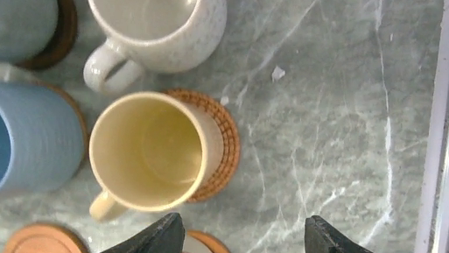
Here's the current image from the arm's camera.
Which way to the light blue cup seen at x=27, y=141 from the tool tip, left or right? Left
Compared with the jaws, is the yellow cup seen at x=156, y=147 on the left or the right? Left
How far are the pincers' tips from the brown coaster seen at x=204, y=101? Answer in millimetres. Approx. 196 millimetres
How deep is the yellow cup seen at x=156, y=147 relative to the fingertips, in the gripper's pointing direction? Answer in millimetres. Approx. 142 millimetres
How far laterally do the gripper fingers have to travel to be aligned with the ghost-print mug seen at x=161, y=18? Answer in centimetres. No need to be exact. 8 centimetres to the left
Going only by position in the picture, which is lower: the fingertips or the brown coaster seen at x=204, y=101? The fingertips
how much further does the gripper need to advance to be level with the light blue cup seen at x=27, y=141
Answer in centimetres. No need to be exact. Approx. 10 centimetres
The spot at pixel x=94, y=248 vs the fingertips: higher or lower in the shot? Lower
